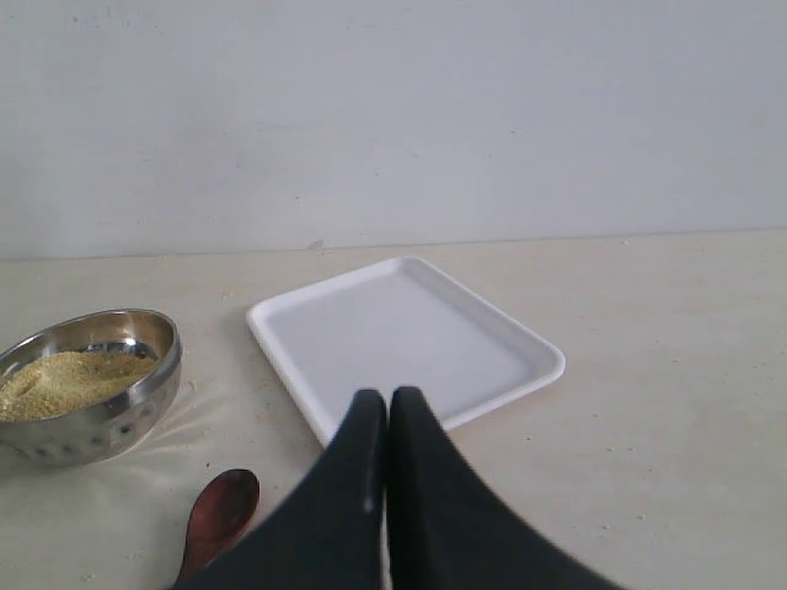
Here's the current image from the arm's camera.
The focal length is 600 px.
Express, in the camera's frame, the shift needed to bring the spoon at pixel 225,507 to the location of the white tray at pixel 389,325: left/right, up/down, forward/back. right: 10.0 cm, then up: 9.6 cm, then forward: 17.5 cm
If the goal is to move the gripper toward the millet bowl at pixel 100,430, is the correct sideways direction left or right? left
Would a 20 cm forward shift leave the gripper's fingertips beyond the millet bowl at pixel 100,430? no
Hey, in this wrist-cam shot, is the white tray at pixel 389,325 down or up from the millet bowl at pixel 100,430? up
